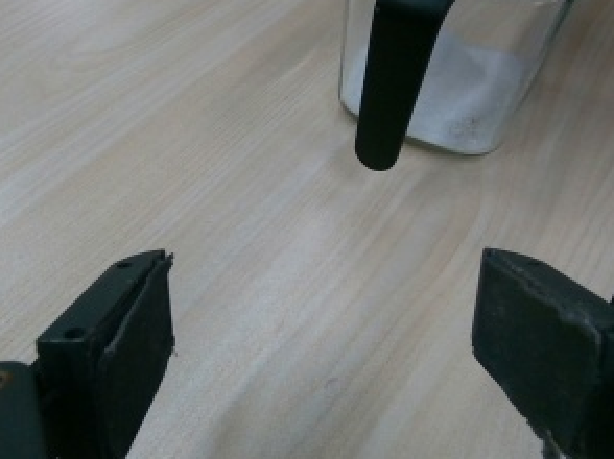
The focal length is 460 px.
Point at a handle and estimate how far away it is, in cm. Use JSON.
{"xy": [387, 122], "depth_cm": 14.5}
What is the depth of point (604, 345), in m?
0.066
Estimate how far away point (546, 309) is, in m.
0.078
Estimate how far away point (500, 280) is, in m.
0.090
